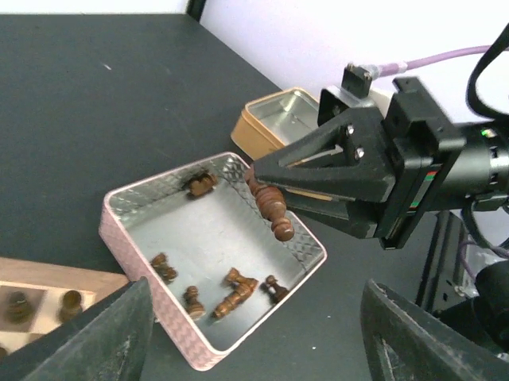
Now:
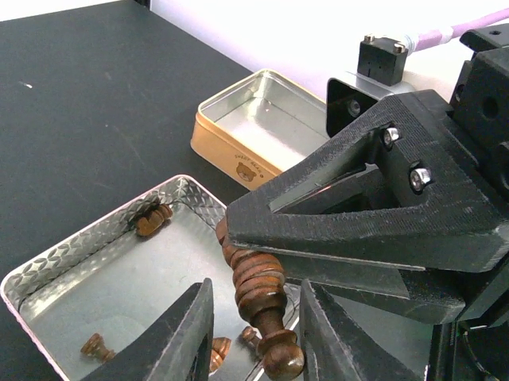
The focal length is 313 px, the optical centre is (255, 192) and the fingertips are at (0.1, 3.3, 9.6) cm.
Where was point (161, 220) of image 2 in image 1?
[209, 186]
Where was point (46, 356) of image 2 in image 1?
[137, 252]
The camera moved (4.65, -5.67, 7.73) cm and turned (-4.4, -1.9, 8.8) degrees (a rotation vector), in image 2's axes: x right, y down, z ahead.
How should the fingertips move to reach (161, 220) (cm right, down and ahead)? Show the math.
Same point in image 1: (209, 186)
Lens distortion: small
With the camera's turn undone = (209, 186) rotated by (4.4, 1.9, -8.8) degrees = (217, 168)
Disparity in x = 217 - 161 = 56 px
Pixels from centre = 217 - 255 = -38 px
Depth = (focal length * move right - pixels from centre * move ahead) / disparity = (313 * 4.65 - (-38) * 7.73) / 56 = (1455.45 - (-293.74)) / 56 = 1749.19 / 56 = 31.2 cm
Right of the camera = (x - centre x) * depth / focal length = (161 - 255) * 31.2 / 313 = -9.4 cm
Down from the camera = (y - centre y) * depth / focal length = (220 - 192) * 31.2 / 313 = 2.8 cm
Offset = (right, down, depth) - fingertips = (-9.4, 2.8, 31.2) - (0.1, 3.3, 9.6) = (-9.5, -0.5, 21.6) cm
Between the fingers? no
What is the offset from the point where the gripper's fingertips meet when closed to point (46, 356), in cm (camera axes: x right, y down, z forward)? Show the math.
Same point in image 1: (137, 252)
Lens distortion: small
With the camera's turn undone = (137, 252) rotated by (4.4, 1.9, -8.8) degrees = (159, 243)
Disparity in x = 159 - 46 = 113 px
Pixels from centre = 159 - 255 = -96 px
Depth = (focal length * move right - pixels from centre * move ahead) / disparity = (313 * 4.65 - (-96) * 7.73) / 113 = (1455.45 - (-742.08)) / 113 = 2197.53 / 113 = 19.4 cm
Right of the camera ~ -13.1 cm
Down from the camera ~ 10.3 cm
Offset = (right, down, depth) - fingertips = (-13.1, 10.3, 19.4) - (0.1, 3.3, 9.6) = (-13.2, 7.0, 9.8) cm
Between the fingers? no
